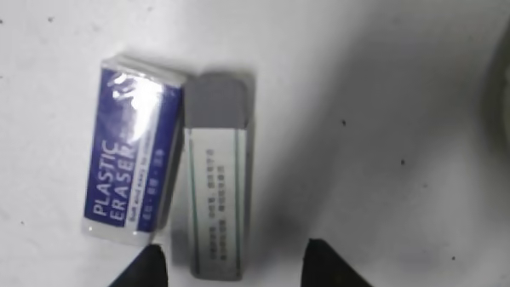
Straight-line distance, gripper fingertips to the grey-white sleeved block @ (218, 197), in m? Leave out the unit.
0.030
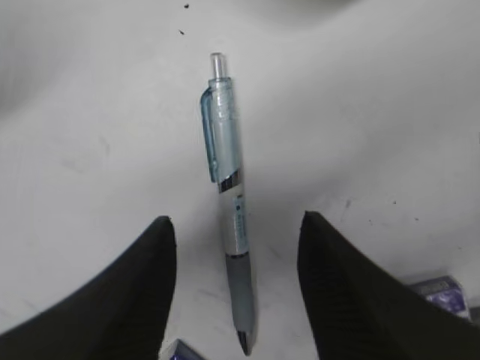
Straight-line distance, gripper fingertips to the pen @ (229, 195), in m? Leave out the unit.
0.044
